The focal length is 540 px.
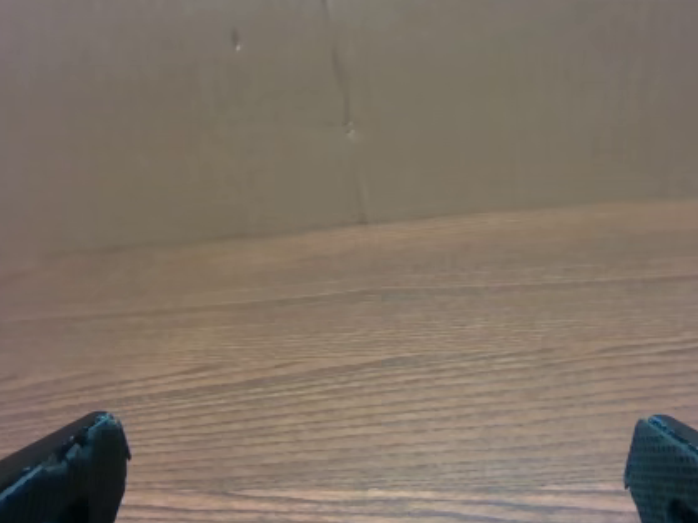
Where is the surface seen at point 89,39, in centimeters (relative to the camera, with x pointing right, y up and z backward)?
(-27.8, 23.9, -58.4)

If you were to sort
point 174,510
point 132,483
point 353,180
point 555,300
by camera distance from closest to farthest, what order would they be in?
point 174,510 → point 132,483 → point 555,300 → point 353,180

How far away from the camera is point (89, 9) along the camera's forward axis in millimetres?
569

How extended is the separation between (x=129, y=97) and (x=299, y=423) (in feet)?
1.428

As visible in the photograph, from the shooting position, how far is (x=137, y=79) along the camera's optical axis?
0.600 m

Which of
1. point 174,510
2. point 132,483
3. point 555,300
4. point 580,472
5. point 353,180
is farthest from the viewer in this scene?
point 353,180

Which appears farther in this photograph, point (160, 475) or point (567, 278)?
point (567, 278)

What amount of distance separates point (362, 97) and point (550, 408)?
14.72 inches

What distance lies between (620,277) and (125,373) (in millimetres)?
426

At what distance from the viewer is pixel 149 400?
0.423m

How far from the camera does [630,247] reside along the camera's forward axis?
49.3 centimetres

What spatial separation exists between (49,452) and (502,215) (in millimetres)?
571

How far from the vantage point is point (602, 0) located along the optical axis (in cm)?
49.0

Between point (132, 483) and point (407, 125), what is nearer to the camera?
point (132, 483)

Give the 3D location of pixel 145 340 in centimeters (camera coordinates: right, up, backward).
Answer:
(-18.4, -7.2, -50.4)

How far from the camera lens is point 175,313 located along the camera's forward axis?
536 millimetres

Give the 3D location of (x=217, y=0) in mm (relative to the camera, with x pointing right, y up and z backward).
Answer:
(-133, 265, -546)

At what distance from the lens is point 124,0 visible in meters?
0.559

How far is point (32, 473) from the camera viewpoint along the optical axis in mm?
74

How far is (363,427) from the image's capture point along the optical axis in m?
0.357

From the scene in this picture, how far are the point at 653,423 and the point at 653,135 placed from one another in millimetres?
550

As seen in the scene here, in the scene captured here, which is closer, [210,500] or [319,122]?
[210,500]

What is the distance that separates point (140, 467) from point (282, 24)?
1.395 ft
